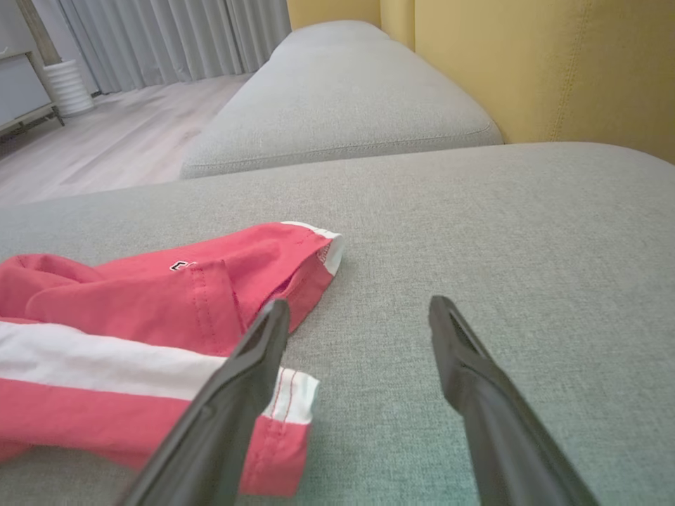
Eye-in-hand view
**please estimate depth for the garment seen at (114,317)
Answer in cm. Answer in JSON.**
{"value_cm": 16.4}

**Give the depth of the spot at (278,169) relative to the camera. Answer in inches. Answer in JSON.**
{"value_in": 15.6}

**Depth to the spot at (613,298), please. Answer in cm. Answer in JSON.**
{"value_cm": 18.3}

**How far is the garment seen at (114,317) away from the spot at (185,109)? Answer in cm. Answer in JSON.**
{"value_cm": 272.9}

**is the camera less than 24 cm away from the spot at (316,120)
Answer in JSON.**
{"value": false}

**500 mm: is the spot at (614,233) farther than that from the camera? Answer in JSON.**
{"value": false}

